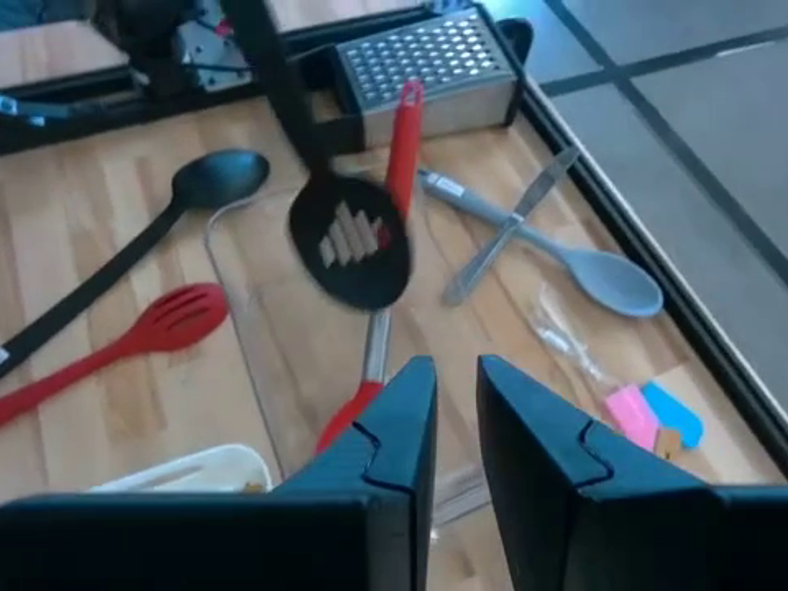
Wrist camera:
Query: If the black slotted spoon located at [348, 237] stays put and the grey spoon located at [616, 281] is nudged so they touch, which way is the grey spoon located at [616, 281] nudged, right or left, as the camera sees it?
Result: left
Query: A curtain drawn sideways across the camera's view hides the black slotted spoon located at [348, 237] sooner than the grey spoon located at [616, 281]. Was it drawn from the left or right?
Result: left
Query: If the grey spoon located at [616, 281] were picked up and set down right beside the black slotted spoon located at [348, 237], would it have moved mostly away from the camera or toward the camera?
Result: toward the camera
